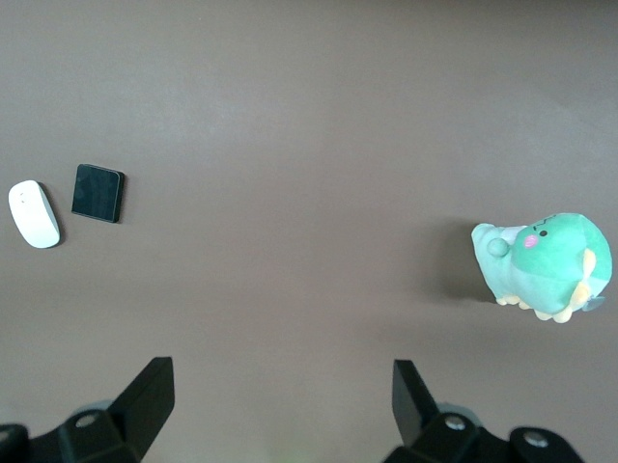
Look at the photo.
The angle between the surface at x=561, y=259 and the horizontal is 35°.
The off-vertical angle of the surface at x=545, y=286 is 41°.
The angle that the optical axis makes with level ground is 82°.
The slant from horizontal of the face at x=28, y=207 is 5°.
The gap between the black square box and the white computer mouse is 1 in.
